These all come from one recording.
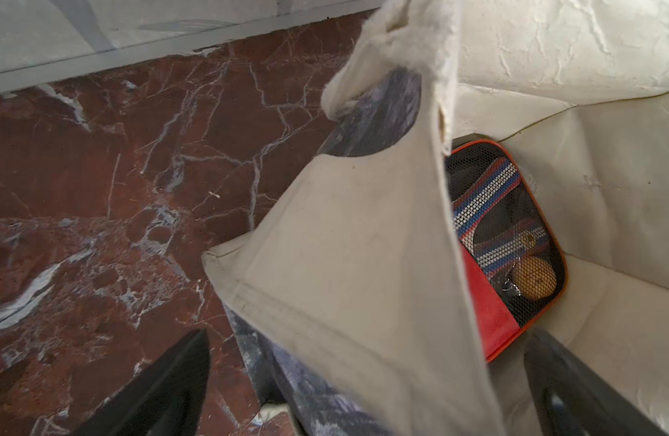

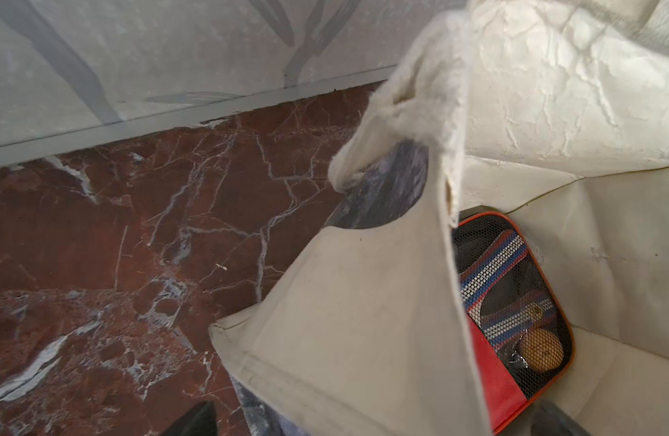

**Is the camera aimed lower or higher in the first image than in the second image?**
lower

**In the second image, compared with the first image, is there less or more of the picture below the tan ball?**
less

